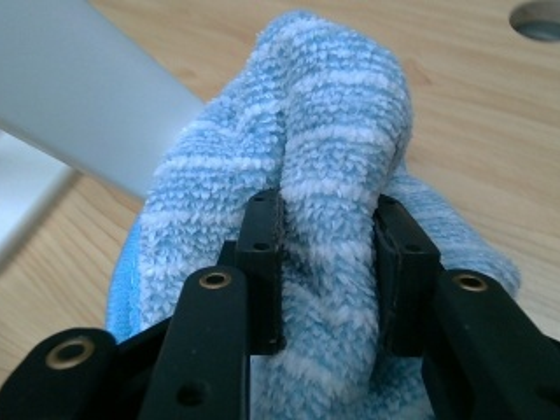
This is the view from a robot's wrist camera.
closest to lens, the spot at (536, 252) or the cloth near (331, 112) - The cloth near (331, 112).
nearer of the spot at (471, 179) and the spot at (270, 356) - The spot at (270, 356).
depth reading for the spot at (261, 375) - 3.3 inches.
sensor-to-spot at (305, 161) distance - 3.7 inches.
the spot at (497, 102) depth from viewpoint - 8.8 inches.
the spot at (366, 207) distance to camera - 3.5 inches.
